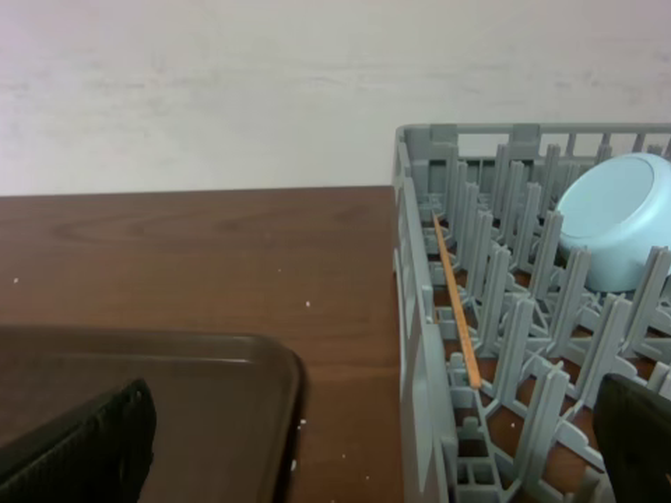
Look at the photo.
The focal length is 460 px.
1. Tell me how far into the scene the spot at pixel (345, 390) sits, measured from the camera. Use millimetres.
315 millimetres
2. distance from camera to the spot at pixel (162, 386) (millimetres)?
323 millimetres
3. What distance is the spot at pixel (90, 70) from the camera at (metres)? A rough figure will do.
0.55 metres
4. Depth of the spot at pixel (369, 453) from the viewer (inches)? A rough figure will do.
11 inches
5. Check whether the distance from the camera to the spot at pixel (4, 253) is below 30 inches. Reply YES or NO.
YES
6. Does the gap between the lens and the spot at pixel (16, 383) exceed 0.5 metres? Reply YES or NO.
NO
